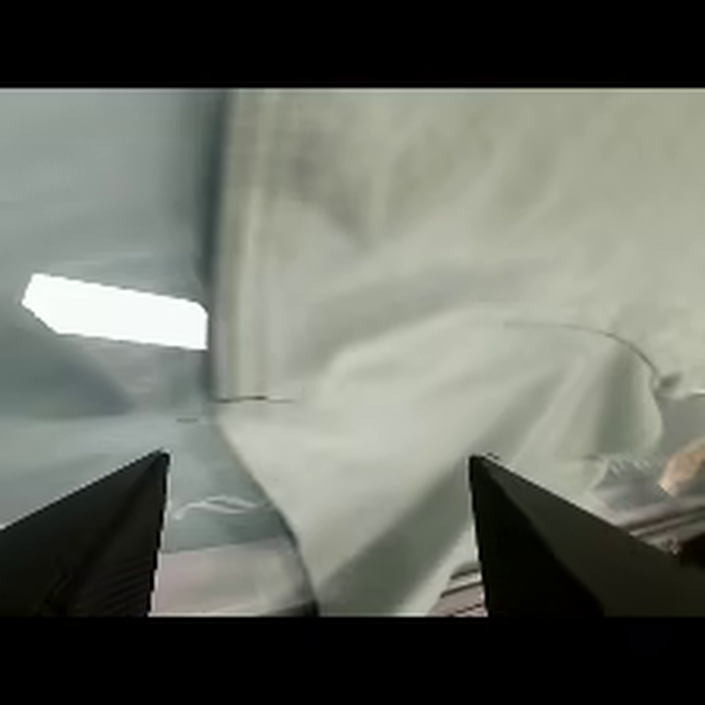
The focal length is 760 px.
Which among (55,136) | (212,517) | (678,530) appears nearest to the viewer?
(55,136)

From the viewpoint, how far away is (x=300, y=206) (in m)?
0.164

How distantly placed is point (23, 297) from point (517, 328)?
16.2cm

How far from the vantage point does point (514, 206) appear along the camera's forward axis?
0.207 metres

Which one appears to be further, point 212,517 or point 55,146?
point 212,517

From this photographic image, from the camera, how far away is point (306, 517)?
0.832 feet

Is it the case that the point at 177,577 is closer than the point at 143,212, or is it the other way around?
the point at 143,212

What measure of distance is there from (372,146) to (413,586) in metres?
0.220

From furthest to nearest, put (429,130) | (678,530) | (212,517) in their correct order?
(678,530), (212,517), (429,130)

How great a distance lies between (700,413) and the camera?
470 mm

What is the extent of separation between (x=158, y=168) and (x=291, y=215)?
0.034 m

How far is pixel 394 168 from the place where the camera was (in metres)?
0.172

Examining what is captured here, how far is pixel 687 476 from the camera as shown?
1.839 ft

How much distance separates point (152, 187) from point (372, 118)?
0.050 meters

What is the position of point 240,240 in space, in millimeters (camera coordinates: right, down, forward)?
(-19, -27, 161)

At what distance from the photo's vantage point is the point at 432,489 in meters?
0.291

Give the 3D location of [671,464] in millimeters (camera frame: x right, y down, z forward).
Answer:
(231, 67, 509)

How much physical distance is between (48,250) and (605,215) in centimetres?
17.3

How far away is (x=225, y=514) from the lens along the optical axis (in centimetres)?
22.6

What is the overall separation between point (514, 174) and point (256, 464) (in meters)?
0.107

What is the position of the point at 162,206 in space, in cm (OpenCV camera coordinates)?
(-3.2, -3.1, 14.6)

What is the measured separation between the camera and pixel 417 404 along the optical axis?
245 mm

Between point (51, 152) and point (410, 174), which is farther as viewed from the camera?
point (410, 174)
